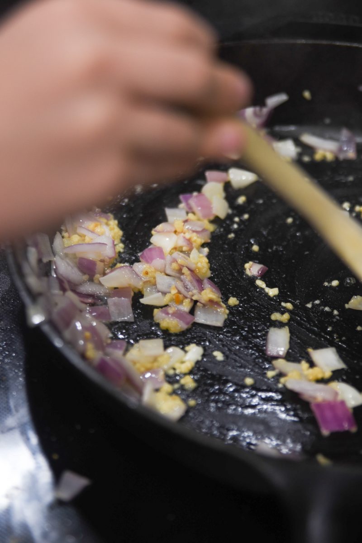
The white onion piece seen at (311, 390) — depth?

The white onion piece seen at (311, 390) is at a depth of 29.2 centimeters.

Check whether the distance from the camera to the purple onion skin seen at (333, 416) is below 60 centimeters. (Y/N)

Y

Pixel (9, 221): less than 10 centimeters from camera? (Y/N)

N

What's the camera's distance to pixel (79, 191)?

From the viewpoint of this photo, pixel (79, 191) is 22.7 centimeters away.

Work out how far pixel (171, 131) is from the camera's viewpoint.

The z-distance from the camera to pixel (171, 131) is 23.0 centimeters.

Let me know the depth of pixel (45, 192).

The estimated depth of pixel (45, 192) from the camera is 22.7 centimeters.

